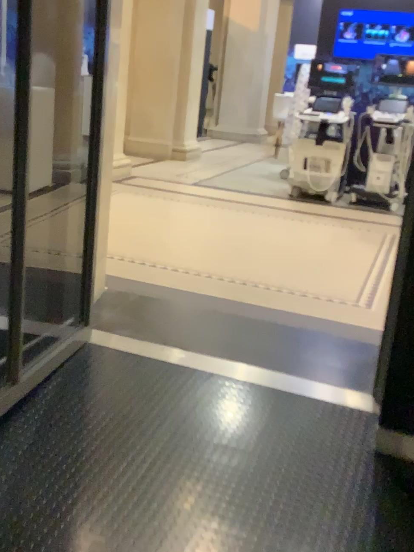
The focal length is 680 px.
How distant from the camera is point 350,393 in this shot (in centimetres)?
297

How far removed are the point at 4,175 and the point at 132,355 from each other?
3.63 ft

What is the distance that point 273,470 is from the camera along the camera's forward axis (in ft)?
7.91

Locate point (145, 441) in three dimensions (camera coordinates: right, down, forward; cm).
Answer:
(-22, 60, 250)

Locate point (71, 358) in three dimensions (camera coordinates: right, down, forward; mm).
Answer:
(-599, 363, 3013)

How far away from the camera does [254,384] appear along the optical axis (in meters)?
2.99

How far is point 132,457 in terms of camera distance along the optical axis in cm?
240

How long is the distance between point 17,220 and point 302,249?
2.85m

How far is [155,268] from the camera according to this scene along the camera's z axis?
4.44 m

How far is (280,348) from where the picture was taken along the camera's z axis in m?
3.37

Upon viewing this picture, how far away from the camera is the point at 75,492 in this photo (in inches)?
86.5

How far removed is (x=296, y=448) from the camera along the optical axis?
2.55 metres

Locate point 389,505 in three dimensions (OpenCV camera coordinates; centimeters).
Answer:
(60, 75, 229)

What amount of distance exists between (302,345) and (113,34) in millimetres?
1764

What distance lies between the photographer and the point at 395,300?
104 inches
